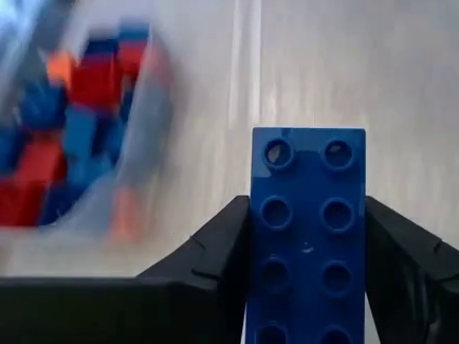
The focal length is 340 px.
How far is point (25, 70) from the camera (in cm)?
30.0
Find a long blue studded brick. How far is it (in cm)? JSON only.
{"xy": [307, 281], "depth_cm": 8.9}
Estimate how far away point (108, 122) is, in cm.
24.0
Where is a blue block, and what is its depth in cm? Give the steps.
Pixel: (81, 125)
Edges: (73, 156), (84, 108)
Size in the image = sqrt((84 - 73)**2 + (156 - 108)**2) = 49 px
Actual size ~ 3.4 cm
Depth = focal length * actual size / size in the image = 340 * 3.4 / 49 = 23.6 cm
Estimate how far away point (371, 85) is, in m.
0.261
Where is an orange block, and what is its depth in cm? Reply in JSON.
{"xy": [60, 61], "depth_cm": 27.3}
